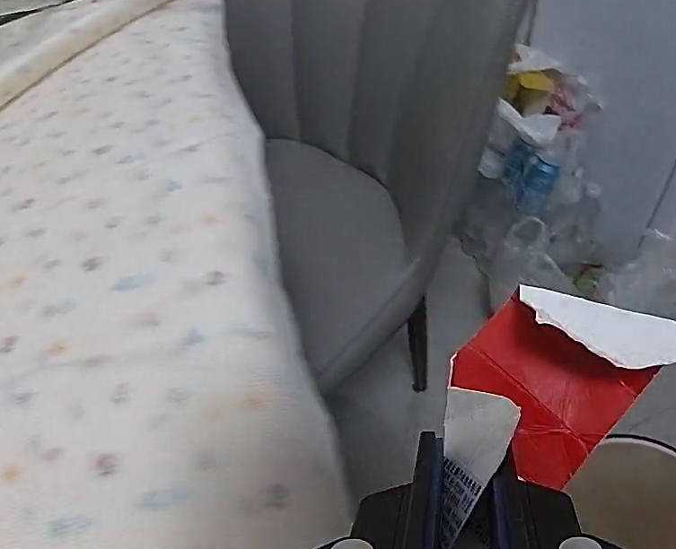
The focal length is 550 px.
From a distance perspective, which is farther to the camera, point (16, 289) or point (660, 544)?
point (660, 544)

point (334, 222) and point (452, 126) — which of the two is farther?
point (334, 222)

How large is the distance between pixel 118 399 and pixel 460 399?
11.2cm

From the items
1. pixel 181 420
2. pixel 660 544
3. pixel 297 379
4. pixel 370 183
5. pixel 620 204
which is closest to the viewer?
pixel 181 420

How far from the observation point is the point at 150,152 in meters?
0.260

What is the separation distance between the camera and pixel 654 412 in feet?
2.971

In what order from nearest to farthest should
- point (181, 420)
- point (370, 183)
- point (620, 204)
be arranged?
point (181, 420), point (370, 183), point (620, 204)

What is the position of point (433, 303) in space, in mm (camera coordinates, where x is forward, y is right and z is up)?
(1120, 194, -59)

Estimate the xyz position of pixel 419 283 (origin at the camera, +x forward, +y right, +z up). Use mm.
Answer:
(605, 90, -10)

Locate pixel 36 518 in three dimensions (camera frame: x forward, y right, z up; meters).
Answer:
(0.141, -0.098, -0.071)

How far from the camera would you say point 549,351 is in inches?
5.22

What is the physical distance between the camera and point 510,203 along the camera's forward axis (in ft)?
3.218

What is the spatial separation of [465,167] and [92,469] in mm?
450

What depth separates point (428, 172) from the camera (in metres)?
0.565

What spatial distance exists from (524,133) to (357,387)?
545mm

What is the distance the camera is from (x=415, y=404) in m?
0.971

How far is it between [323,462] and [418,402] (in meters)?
0.840

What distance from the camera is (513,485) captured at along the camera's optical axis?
92mm

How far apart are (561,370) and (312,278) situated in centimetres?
47.4

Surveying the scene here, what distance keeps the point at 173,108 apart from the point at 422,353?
692mm

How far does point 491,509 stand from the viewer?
95 millimetres

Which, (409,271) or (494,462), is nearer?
(494,462)

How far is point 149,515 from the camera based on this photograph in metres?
0.142
